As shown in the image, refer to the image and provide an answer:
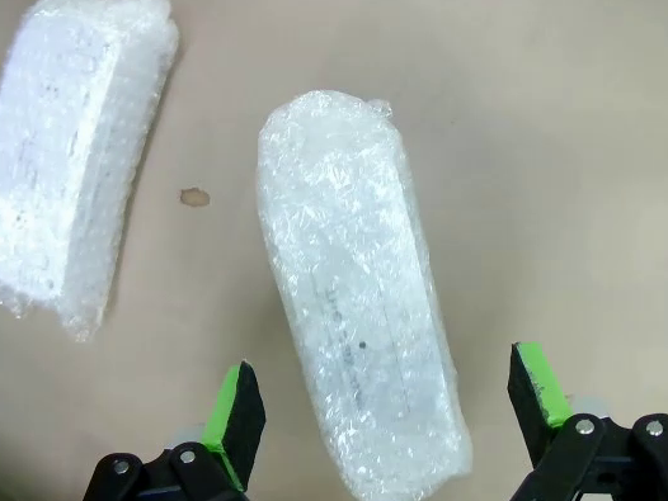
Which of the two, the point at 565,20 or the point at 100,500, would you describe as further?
the point at 565,20

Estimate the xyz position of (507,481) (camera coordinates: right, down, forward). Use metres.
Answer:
(0.108, 0.148, 0.251)

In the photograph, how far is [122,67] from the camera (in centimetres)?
17.9

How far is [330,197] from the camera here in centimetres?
14.9

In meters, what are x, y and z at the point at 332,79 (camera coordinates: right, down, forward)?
(-0.002, -0.086, 0.219)

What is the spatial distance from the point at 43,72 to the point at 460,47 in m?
0.207

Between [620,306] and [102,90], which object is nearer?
[102,90]

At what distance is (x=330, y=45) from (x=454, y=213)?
10.7 cm

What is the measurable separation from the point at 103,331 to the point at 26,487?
0.189 meters

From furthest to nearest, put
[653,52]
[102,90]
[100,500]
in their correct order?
[653,52], [102,90], [100,500]

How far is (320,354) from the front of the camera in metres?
0.162

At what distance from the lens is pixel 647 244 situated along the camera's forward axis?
223mm

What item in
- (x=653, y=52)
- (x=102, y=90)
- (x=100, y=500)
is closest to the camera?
(x=100, y=500)

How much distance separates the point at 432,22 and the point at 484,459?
25.2 centimetres

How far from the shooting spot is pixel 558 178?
0.220m

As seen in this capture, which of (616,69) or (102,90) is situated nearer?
(102,90)

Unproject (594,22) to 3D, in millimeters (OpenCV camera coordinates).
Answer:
(145, -128, 205)

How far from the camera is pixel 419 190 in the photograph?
22.6 cm

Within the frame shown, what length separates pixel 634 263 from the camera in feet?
0.738

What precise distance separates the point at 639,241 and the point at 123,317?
30.1 centimetres

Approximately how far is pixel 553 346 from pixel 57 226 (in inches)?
10.41

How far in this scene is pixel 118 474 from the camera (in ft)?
0.294

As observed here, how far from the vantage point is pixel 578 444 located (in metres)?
0.084
